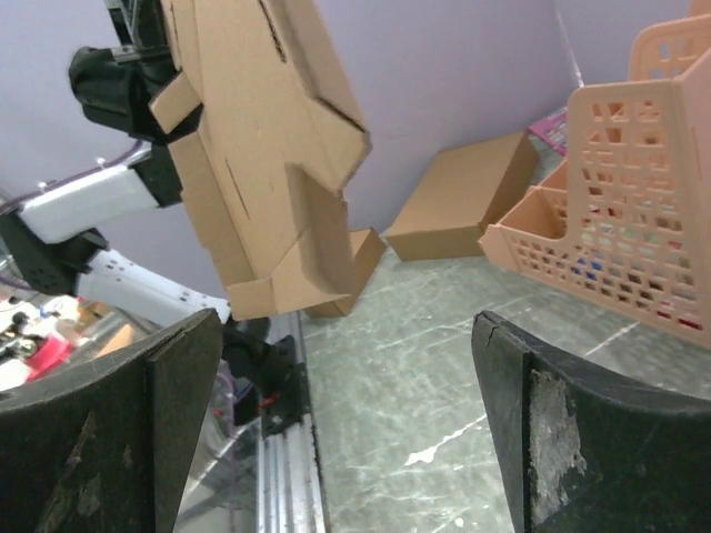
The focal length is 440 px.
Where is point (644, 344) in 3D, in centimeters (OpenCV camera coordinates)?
(28.5, 8.3, 43.9)

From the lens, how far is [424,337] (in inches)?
24.25

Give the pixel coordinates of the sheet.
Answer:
(268, 144)

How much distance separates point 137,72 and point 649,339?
22.16 inches

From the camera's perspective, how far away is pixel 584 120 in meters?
0.336

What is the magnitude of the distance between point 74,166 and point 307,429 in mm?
610

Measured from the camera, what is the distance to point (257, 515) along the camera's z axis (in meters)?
0.539

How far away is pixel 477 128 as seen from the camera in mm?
895

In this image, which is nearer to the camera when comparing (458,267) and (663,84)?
(663,84)

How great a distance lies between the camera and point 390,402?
0.561 meters

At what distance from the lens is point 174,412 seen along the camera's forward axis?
0.108 m

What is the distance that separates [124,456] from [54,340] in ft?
5.137

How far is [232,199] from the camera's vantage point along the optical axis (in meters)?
0.313

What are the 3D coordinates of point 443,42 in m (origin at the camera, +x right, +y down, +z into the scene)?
(0.149, -0.411, 0.809)

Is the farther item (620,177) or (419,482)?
(419,482)

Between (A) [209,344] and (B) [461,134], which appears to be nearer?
(A) [209,344]

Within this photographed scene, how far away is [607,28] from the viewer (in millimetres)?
739

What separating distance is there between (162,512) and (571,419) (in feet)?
0.305
